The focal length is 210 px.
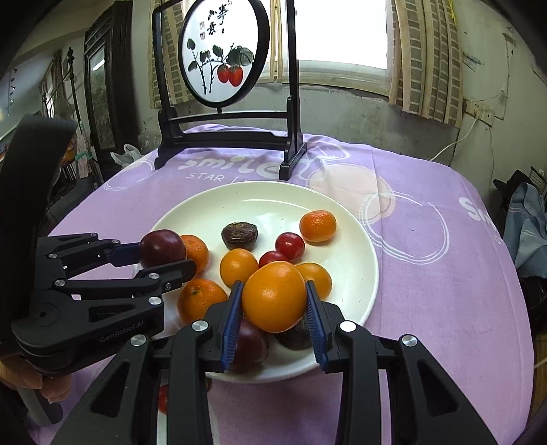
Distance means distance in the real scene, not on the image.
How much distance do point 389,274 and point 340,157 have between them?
0.287 metres

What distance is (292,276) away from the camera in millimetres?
104

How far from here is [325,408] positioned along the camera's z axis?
0.119 meters

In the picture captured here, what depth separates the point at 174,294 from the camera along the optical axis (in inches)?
7.57

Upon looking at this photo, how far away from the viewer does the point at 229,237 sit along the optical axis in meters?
0.228

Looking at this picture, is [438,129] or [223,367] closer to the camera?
[223,367]

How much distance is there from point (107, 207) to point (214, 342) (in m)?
0.424

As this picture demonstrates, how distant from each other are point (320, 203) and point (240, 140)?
0.264m

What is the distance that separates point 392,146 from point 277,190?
0.856m

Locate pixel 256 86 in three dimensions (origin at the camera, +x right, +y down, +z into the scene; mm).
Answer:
(-91, -733, 869)

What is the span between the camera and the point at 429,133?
696 mm

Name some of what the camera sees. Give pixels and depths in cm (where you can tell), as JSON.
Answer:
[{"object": "orange", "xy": [273, 296], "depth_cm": 9.6}, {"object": "black-framed painted screen", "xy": [224, 51]}]

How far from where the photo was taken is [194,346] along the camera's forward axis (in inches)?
2.43

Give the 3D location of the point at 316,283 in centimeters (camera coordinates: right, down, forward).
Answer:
(3.5, 4.2, 17.0)

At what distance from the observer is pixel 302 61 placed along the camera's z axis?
752 millimetres

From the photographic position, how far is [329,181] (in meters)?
0.342

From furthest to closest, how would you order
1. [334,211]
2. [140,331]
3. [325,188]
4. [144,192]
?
1. [144,192]
2. [325,188]
3. [334,211]
4. [140,331]

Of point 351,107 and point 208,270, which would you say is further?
point 351,107
